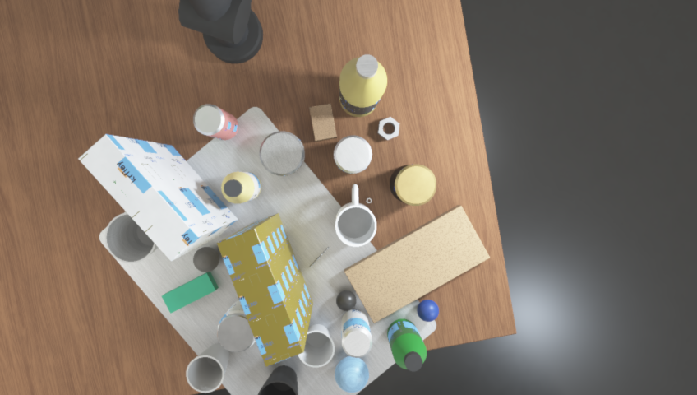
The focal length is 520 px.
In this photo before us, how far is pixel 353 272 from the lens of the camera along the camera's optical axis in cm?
100.5

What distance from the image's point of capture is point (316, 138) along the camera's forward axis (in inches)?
38.99

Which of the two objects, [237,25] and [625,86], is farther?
[625,86]

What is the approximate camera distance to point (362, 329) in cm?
90.5

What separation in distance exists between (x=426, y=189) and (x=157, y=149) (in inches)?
18.62

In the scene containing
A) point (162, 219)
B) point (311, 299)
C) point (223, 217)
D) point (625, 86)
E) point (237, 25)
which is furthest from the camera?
point (625, 86)

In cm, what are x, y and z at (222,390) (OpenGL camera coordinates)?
(-40.7, -62.2, -168.0)

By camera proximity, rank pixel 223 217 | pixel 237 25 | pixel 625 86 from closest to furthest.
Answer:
pixel 237 25 < pixel 223 217 < pixel 625 86

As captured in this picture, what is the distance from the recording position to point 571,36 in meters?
1.649

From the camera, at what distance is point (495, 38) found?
1.644 m

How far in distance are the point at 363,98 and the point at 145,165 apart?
0.346 metres

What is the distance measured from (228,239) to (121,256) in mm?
306

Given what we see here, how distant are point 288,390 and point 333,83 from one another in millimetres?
612

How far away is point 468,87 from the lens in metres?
1.020

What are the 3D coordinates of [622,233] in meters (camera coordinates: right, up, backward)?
(0.885, -0.115, -1.680)

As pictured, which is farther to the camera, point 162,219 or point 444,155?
point 444,155

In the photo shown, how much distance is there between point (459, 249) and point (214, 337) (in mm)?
513

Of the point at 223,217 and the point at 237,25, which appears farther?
the point at 223,217

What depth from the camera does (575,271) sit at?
5.523 ft

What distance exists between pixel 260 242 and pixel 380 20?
52.3cm

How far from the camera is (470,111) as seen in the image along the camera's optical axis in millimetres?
1022

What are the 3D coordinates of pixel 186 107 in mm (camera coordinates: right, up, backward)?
(-316, 175, -1012)

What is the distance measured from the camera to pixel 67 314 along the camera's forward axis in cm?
102.6
